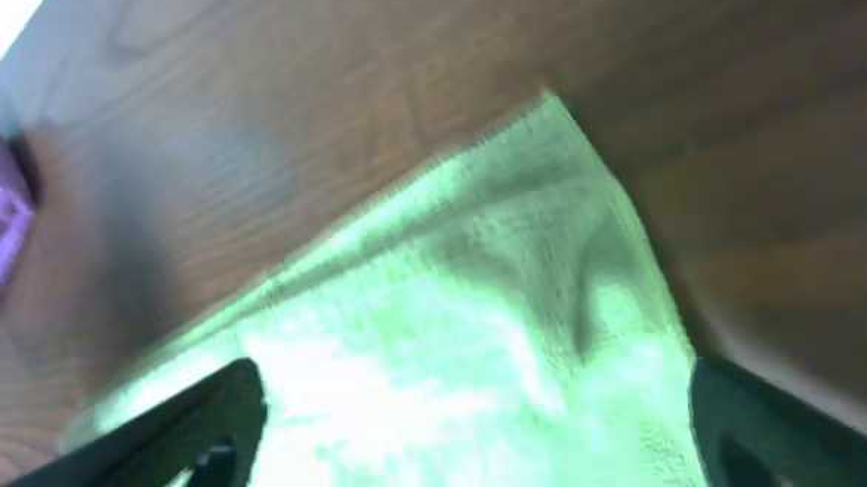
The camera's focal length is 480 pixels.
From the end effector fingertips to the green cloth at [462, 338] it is 6 centimeters.
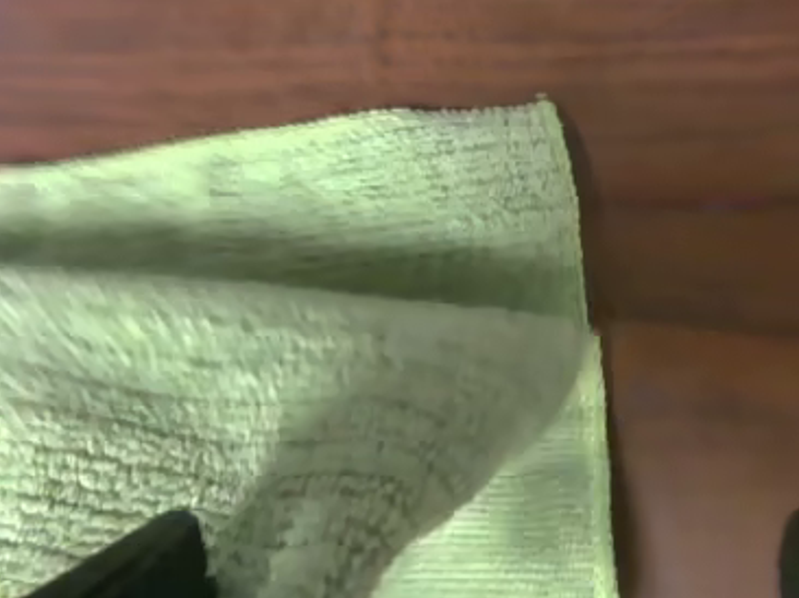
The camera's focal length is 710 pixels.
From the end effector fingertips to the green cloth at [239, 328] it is 8 centimeters.
